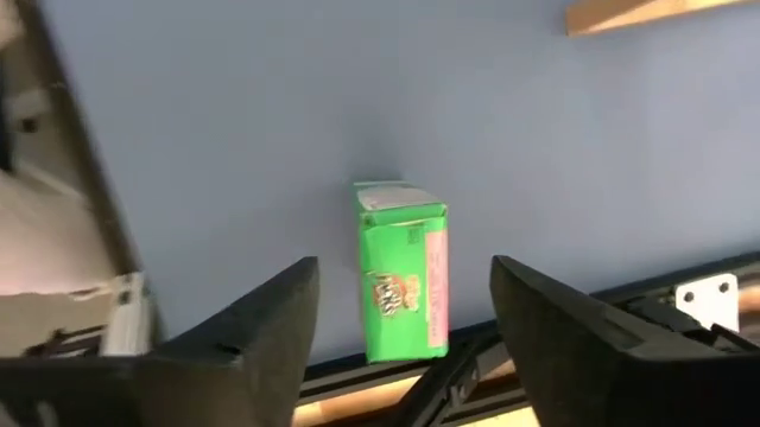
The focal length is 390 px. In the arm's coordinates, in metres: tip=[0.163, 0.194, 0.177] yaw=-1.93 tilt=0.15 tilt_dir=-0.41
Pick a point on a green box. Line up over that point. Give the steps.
Green box: at (401, 214)
Going straight down, the gripper lands at: (397, 224)
Gap right in the image: about 0.003 m
Gap up in the image: about 0.004 m
Image right, in the arm's axes = (cos(yaw), sin(yaw)) = (cos(-1.93), sin(-1.93)) = (-0.352, -0.936)
Image up, in the arm's axes = (-sin(yaw), cos(yaw)) = (0.936, -0.352)
Move = gap right * image right + gap up * image up = 0.003 * (-0.352, -0.936) + 0.004 * (0.936, -0.352) = (0.003, -0.004) m
Target = tip + move = (0.163, 0.194) + (0.003, -0.004) = (0.166, 0.190) m
Distance to move = sqrt(0.003^2 + (-0.004)^2) = 0.005 m
Already lined up (within 0.02 m)? 0.005 < 0.02, so yes
